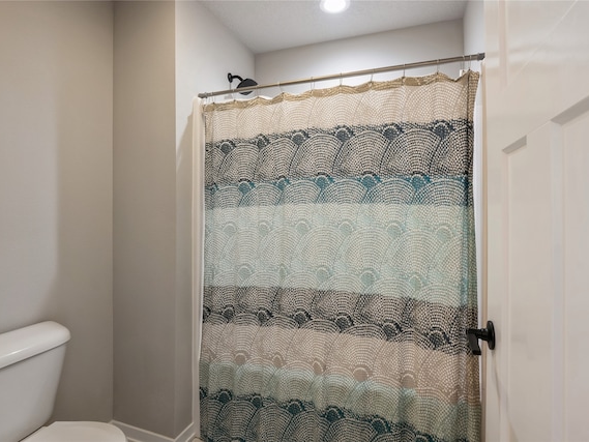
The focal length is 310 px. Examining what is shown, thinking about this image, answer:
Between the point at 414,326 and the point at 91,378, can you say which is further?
the point at 91,378

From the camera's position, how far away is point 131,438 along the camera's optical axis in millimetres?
1692

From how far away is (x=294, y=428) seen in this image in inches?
58.1

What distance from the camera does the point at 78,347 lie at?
158cm

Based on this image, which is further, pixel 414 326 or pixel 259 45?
pixel 259 45

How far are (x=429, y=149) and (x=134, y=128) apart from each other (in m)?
1.50

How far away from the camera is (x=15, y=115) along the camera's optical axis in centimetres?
133

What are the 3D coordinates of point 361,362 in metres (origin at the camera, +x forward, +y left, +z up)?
(1.35, -0.30, -0.63)

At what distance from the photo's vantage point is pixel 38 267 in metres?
1.42

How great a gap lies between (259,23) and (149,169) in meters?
1.21

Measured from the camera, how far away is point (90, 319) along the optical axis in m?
1.64

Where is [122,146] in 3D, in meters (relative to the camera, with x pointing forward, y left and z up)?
(1.72, 0.94, 0.41)

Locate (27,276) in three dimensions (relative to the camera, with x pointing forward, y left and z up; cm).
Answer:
(137, 115, -24)

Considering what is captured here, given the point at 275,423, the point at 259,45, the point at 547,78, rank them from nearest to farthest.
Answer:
the point at 547,78 < the point at 275,423 < the point at 259,45

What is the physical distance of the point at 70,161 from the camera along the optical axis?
154cm

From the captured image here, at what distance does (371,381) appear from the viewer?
1343mm

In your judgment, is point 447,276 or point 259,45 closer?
point 447,276

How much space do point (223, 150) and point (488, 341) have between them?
140 centimetres

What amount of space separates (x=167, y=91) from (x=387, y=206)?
49.5 inches

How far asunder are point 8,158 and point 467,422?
215 centimetres

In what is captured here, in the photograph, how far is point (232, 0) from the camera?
180 centimetres

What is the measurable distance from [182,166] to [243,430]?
1.39 m

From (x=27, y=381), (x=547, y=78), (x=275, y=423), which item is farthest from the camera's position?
(x=275, y=423)
